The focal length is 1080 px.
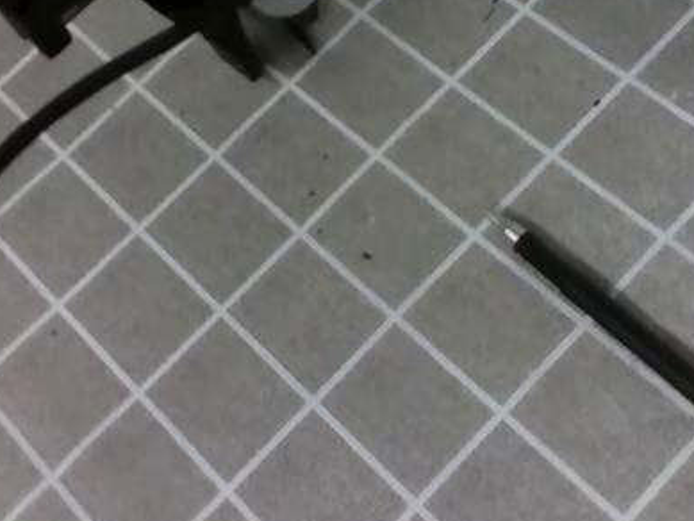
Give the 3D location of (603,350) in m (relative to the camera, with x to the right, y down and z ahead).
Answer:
(0.081, 0.029, 0.344)

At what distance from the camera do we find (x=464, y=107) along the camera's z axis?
1.273ft

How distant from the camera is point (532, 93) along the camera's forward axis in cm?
38.4

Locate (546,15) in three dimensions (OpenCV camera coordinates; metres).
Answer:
(0.073, -0.090, 0.394)

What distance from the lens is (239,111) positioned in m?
0.41

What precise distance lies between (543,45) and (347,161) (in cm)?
8.2

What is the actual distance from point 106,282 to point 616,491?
0.621ft

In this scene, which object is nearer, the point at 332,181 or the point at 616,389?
the point at 616,389

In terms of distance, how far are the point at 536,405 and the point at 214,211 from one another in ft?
0.44

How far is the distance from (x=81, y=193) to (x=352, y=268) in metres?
0.11

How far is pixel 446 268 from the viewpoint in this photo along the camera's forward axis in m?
0.37

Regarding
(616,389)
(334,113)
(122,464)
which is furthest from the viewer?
(334,113)

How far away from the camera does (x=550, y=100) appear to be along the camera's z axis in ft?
1.25

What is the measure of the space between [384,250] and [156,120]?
0.350 feet

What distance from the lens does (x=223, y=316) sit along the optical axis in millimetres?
377

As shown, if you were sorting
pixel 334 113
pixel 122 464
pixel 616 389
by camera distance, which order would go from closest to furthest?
pixel 616 389
pixel 122 464
pixel 334 113

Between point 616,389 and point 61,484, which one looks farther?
point 61,484

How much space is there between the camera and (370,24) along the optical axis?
0.41m

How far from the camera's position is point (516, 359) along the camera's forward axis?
35.0 centimetres

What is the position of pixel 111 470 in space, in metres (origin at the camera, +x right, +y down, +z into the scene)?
(-0.079, 0.070, 0.366)

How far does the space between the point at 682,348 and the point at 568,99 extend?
0.320 ft

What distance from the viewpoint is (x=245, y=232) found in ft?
1.27
